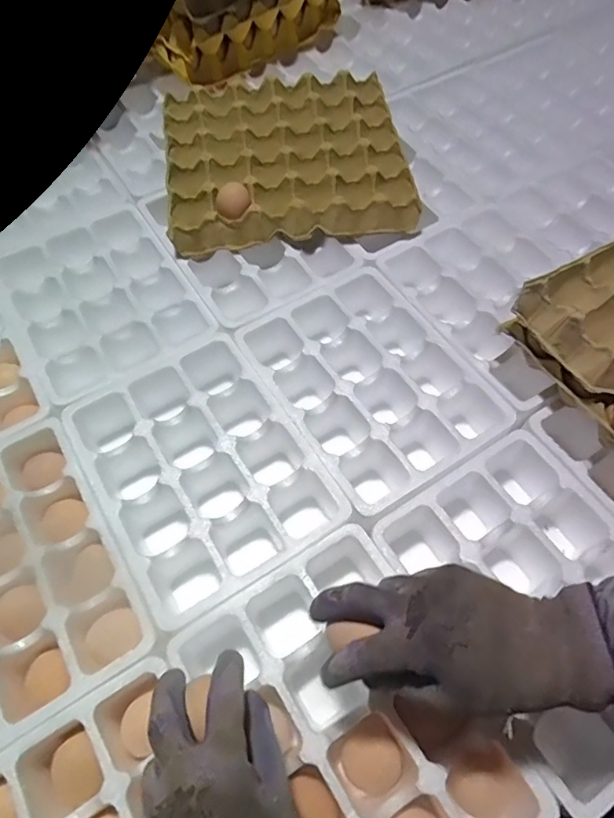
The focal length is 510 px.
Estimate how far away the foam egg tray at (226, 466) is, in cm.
50.4
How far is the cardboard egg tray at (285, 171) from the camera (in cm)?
65.9
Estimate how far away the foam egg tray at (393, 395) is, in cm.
54.8
